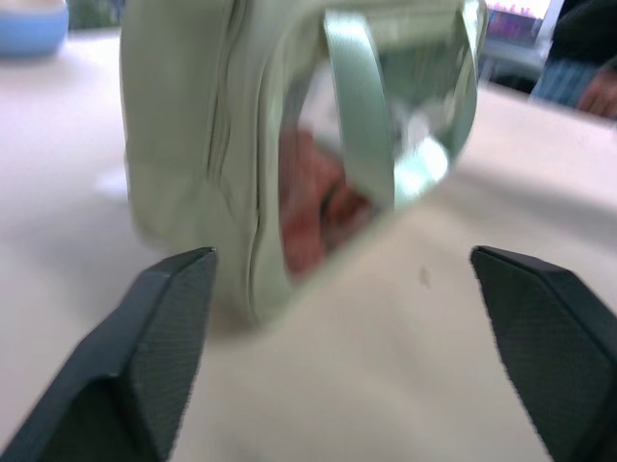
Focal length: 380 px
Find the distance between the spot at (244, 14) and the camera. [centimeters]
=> approx. 12.4 cm
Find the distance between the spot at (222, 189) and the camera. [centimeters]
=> approx. 14.8 cm
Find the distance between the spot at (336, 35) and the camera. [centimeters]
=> approx. 14.2 cm
